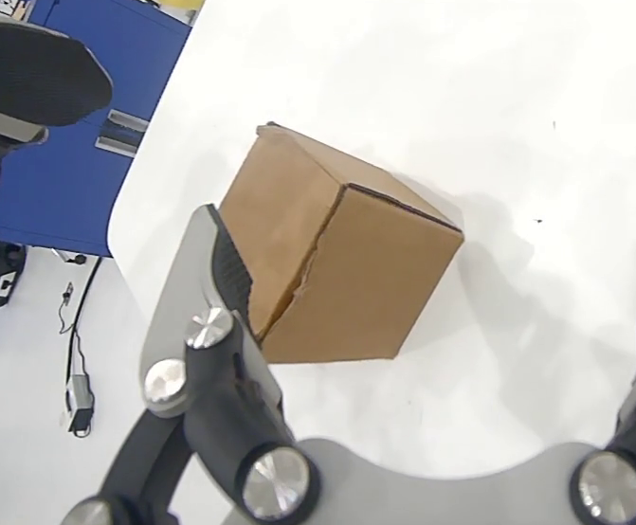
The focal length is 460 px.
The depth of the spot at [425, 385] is 0.23 m.
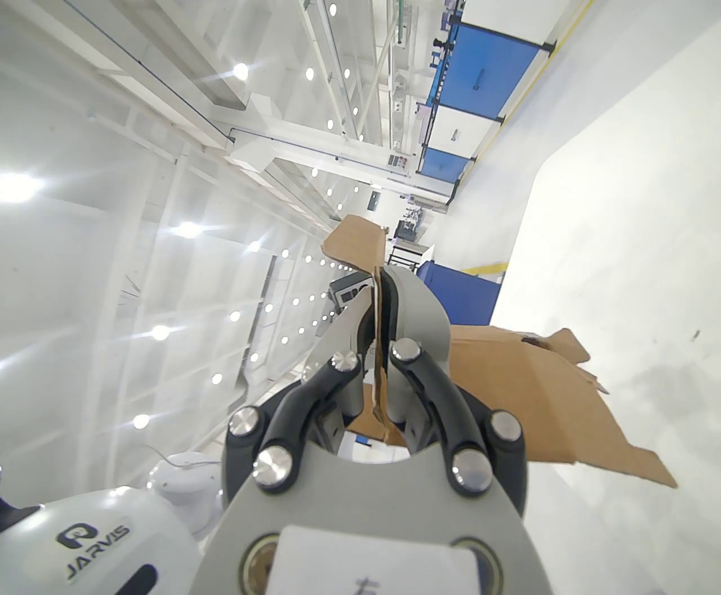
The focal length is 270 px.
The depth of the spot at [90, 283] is 2.76 m.
